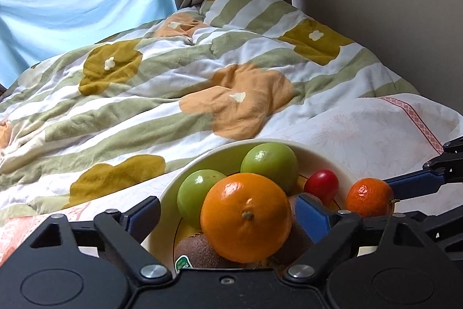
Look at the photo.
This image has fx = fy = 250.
How wide must the gripper open to fit around the big orange at pixel (245,217)? I need it in mm.
Answer: 59
Tell me: the big orange at pixel (245,217) or the cherry tomato at pixel (323,184), which is nearer the camera?
Answer: big orange
